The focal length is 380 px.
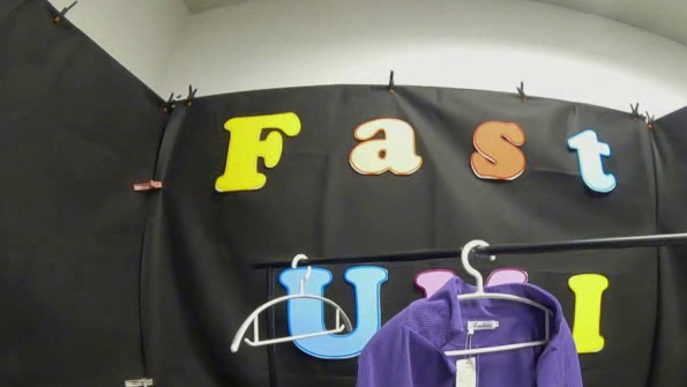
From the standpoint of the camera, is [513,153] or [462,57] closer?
[513,153]

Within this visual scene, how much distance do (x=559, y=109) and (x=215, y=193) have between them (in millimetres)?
1234

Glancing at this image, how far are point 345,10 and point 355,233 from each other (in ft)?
4.775

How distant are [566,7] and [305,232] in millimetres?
2167

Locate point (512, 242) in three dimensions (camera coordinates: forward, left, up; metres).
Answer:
(1.010, -0.502, -0.153)

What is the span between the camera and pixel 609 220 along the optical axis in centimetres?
95.2

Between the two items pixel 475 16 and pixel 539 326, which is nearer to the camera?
pixel 539 326

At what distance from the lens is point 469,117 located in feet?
3.871

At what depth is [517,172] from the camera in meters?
1.085

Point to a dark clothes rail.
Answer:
(500,248)

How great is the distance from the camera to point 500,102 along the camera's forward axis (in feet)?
3.936

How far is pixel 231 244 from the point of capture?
1111mm

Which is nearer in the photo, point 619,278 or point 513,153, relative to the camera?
point 619,278

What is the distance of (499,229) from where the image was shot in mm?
1031

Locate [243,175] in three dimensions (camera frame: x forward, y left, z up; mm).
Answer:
(1175, 327, 77)

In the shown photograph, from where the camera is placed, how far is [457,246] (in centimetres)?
102.9

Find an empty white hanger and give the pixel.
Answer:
(286,315)

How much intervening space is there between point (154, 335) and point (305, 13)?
1.835 metres

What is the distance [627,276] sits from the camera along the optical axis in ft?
2.751
